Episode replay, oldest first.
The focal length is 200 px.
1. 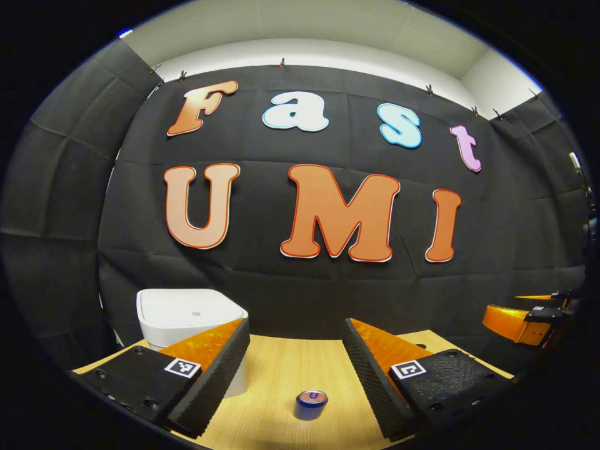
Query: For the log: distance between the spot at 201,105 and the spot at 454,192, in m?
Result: Around 1.141 meters
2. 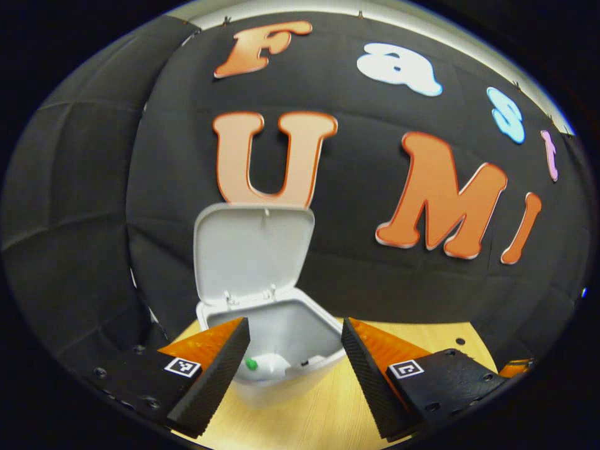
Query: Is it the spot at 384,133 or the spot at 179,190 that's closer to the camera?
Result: The spot at 384,133
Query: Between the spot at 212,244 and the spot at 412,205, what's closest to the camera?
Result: The spot at 212,244
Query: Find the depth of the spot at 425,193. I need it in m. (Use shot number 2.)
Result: Around 0.389 meters
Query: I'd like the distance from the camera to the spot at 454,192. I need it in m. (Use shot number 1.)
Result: Around 0.633 meters
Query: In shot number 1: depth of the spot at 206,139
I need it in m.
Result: Around 0.635 meters
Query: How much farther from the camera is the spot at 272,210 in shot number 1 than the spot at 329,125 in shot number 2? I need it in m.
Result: 0.242 meters
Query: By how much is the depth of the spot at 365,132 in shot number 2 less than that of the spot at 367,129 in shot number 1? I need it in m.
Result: 0.256 meters
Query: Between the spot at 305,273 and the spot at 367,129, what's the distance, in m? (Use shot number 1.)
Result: Around 0.621 meters
